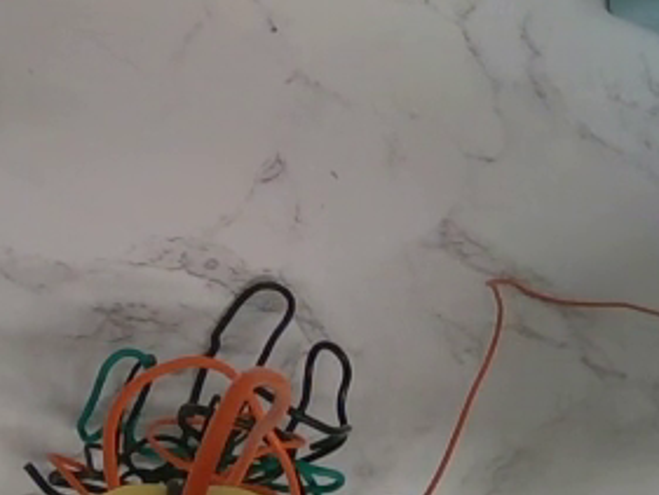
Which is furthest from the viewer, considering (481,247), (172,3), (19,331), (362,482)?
(481,247)

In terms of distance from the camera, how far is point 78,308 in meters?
0.294

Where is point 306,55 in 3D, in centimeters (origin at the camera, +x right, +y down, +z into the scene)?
(-1.0, -7.4, 35.7)

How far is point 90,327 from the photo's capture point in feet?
0.970

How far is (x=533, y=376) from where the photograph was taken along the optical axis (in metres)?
0.410

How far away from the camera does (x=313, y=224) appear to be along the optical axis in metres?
0.351

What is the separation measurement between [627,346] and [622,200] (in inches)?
2.65

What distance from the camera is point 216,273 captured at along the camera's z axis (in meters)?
0.325

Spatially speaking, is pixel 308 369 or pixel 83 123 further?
pixel 308 369

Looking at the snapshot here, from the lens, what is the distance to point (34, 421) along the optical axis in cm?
28.1

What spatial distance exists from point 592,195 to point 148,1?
8.96 inches

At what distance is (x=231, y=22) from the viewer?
33.8 centimetres

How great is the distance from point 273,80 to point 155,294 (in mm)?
95

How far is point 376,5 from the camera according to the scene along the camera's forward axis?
37.9 cm

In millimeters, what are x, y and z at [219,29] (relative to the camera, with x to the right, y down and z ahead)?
(-41, -80, 335)

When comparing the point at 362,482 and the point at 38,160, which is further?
the point at 362,482

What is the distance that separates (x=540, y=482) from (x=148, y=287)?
0.198 meters

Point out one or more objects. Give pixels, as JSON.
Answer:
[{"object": "thin red-orange wire", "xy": [646, 310]}]
